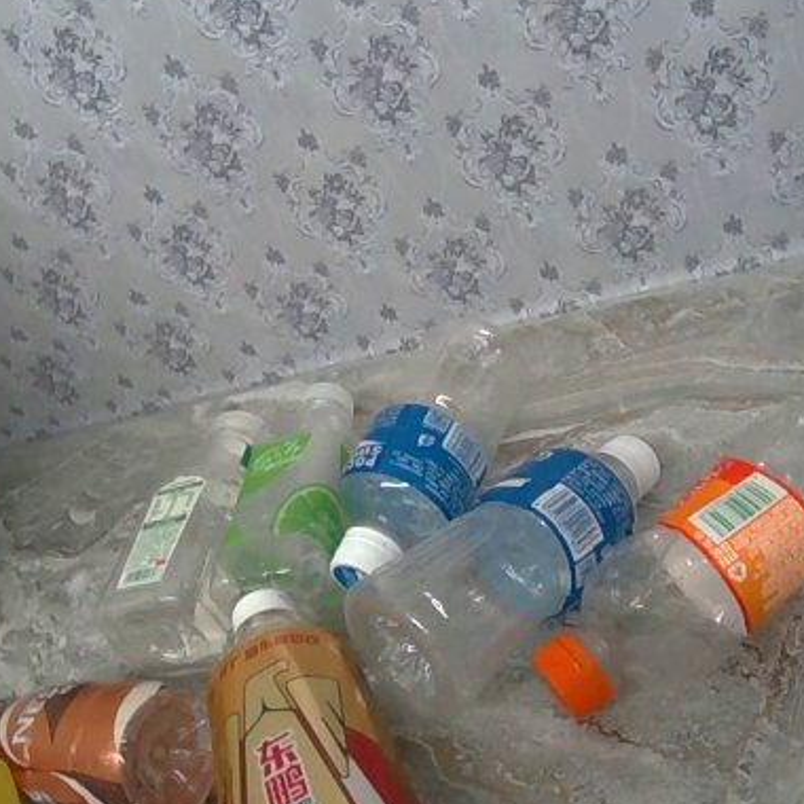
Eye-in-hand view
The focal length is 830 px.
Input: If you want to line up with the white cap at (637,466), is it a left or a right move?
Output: right
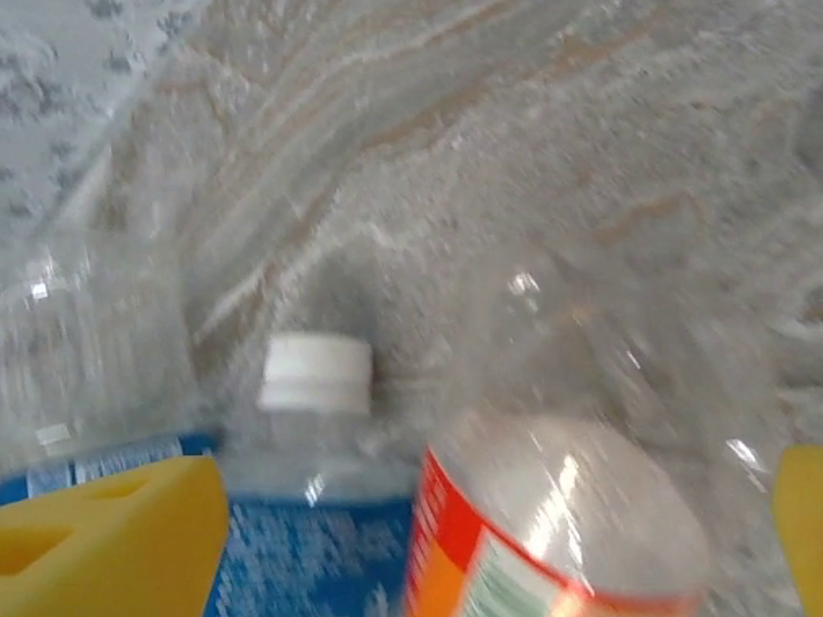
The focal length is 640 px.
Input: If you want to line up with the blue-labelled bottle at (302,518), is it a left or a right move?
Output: left
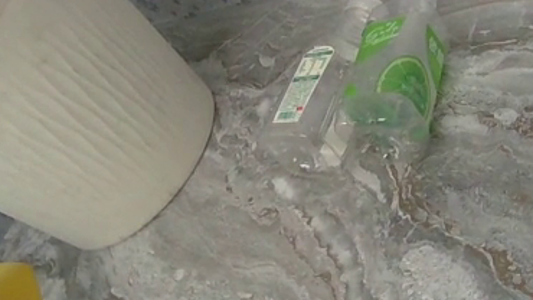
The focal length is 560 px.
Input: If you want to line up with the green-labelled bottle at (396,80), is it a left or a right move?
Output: right
